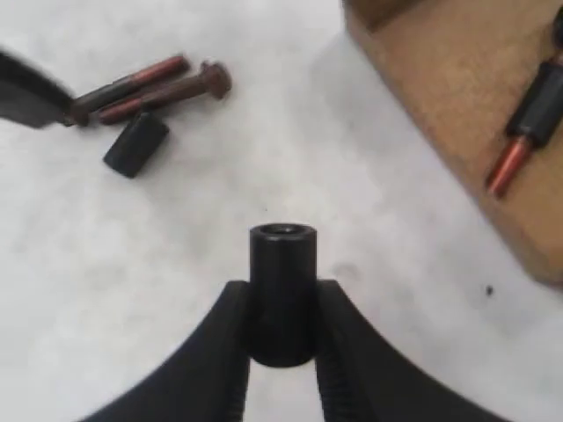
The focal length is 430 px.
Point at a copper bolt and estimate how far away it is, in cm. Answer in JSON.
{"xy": [214, 81], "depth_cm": 21.4}
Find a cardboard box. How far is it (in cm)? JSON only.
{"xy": [460, 61], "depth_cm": 21.0}
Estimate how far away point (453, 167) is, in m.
0.192
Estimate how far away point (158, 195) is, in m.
0.229
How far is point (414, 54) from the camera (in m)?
0.213
